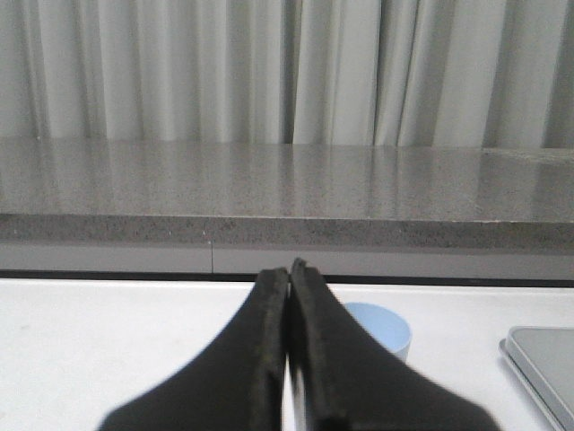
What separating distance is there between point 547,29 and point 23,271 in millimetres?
1242

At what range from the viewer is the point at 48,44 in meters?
1.077

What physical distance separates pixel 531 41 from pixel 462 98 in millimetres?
213

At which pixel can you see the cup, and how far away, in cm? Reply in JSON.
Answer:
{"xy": [385, 326], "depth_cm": 38.6}

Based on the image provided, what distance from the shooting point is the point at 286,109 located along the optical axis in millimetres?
1168

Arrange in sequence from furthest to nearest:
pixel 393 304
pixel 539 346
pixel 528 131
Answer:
1. pixel 528 131
2. pixel 393 304
3. pixel 539 346

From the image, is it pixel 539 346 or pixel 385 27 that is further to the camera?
pixel 385 27

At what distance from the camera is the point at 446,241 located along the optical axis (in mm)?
576

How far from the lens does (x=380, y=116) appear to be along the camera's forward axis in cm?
116.4

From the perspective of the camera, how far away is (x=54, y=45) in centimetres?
108.2

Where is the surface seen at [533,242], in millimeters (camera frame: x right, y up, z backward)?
(320, -62, -579)

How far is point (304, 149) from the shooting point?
3.541 feet

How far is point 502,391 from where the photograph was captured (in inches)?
15.92

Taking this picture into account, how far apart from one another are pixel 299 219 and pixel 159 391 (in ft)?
1.648

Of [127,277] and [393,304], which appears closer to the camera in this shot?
[393,304]

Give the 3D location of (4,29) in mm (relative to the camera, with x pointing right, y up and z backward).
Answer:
(-689, 404, -1074)

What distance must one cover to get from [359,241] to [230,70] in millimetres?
697

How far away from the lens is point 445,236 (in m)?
0.574
